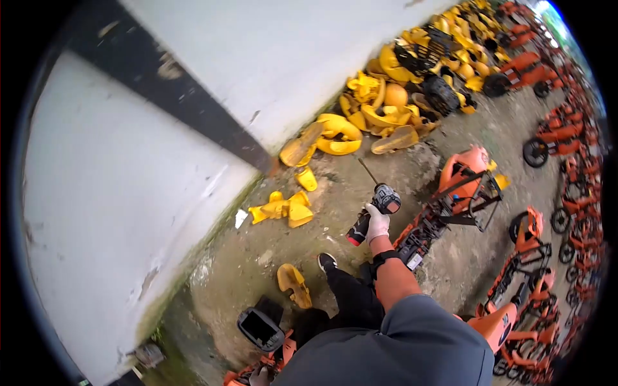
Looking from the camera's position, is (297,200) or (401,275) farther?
(297,200)

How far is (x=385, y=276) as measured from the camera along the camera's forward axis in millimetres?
405

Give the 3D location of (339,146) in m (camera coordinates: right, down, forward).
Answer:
(0.165, -0.320, 1.246)

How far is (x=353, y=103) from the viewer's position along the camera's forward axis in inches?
48.91

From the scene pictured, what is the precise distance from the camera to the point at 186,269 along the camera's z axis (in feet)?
3.990

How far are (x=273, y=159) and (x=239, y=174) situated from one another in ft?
0.981

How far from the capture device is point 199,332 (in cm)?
124.8

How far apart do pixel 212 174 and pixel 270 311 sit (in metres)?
0.899

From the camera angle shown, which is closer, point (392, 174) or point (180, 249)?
point (180, 249)

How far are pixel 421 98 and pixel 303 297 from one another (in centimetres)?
164.9

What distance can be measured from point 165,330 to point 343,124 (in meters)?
2.578

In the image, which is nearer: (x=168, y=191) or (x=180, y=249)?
(x=168, y=191)

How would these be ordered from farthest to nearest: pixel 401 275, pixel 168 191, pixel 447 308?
pixel 447 308, pixel 168 191, pixel 401 275

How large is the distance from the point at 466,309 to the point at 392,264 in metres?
1.585

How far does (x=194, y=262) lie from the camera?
1.256 meters

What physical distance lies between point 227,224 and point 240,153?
670mm

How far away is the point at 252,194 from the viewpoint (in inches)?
52.78

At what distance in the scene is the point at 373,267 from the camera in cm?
45.4

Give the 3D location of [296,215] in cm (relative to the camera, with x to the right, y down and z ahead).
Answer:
(-10.5, 11.7, 119.7)

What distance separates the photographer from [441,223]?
997mm

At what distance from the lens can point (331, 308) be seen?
122.8cm

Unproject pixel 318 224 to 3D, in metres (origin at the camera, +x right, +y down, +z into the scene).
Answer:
(0.027, 0.184, 1.296)

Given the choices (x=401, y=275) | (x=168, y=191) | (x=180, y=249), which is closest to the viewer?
(x=401, y=275)
